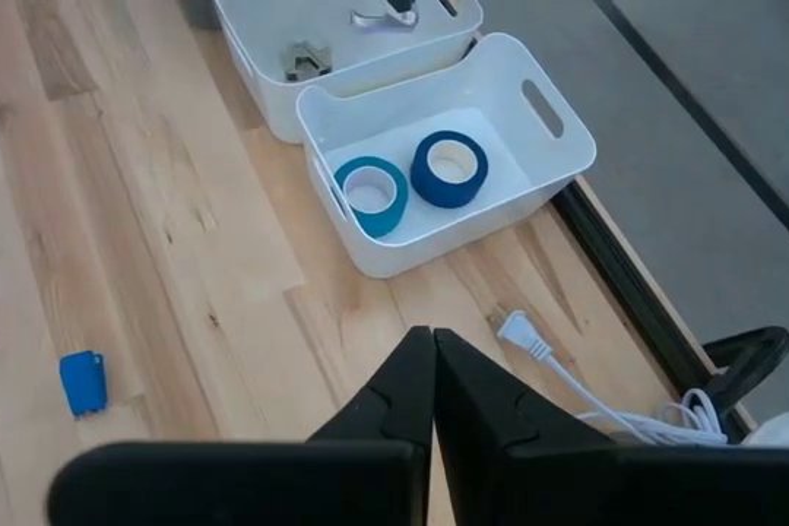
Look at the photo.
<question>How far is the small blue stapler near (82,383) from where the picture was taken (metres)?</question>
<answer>0.299 metres</answer>
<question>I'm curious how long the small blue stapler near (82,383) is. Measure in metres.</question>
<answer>0.039 metres</answer>
